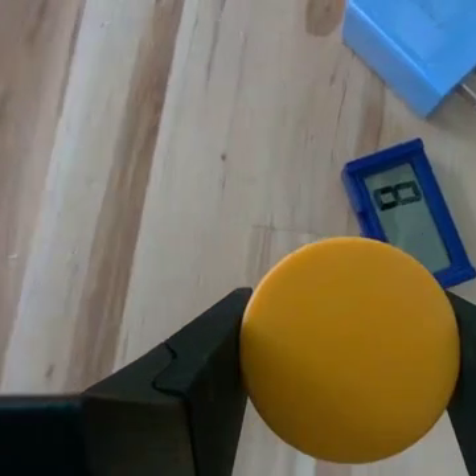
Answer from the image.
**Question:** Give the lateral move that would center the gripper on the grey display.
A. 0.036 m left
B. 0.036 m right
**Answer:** B.

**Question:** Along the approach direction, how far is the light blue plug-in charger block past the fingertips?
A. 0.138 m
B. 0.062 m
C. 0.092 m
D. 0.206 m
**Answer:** C.

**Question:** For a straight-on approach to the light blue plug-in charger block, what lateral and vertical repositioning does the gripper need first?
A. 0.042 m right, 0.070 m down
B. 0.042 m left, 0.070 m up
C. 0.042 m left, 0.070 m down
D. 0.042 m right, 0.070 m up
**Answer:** D.

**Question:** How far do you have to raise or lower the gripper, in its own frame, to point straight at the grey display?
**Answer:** 0.007 m up

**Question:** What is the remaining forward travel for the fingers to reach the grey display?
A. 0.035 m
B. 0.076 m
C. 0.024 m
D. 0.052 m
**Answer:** B.

